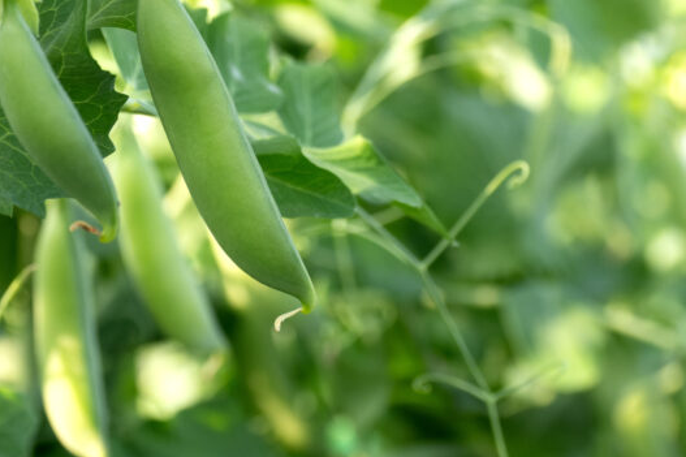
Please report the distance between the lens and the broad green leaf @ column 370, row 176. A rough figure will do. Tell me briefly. Roughly 331 millimeters from the viewpoint.
